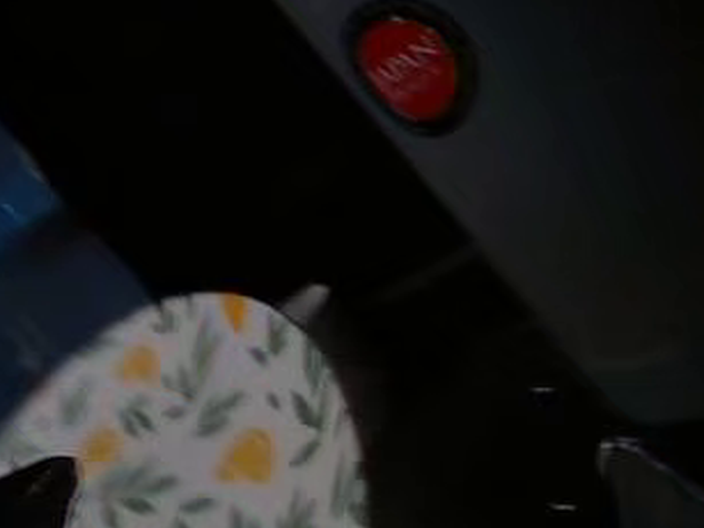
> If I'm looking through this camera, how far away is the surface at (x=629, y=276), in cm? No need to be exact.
30cm
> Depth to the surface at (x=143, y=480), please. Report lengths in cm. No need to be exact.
26cm
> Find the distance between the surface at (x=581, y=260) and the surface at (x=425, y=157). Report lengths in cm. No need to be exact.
6cm
